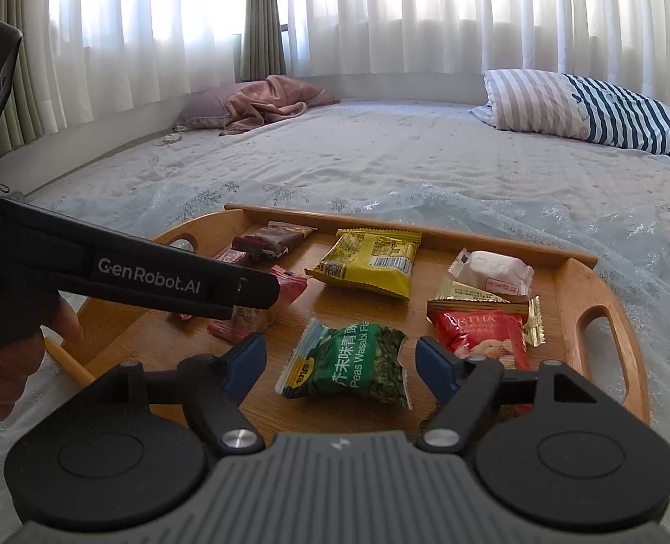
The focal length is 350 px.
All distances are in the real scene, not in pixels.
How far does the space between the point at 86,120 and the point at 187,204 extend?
88.2cm

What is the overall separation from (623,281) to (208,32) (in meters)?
1.593

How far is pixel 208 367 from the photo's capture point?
0.087 meters

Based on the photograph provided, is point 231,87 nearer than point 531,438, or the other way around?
point 531,438

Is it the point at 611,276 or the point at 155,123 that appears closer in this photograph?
the point at 611,276

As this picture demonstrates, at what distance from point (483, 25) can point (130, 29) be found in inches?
55.32

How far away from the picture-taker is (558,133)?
82.4 cm

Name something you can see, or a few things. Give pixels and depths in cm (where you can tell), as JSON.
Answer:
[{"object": "red packet", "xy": [481, 336], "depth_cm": 16.1}, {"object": "gold packet", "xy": [476, 297]}, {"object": "green wasabi-pea packet", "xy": [351, 362], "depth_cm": 16.7}, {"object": "wooden tray", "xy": [574, 281], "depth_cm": 22.1}, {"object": "white packet", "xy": [497, 269], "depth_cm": 23.3}]

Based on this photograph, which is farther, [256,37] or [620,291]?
[256,37]

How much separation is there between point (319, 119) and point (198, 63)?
2.124 feet

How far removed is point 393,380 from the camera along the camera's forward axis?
164 mm

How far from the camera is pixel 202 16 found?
1.097 metres

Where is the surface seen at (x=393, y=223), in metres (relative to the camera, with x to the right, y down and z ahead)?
(0.052, -0.044, 0.306)

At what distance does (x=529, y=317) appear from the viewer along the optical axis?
0.200m

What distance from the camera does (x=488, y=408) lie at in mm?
69

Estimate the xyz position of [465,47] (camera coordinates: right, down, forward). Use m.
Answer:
(0.565, -0.978, 1.203)

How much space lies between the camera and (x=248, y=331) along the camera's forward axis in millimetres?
210

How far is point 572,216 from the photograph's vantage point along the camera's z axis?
32.4 centimetres
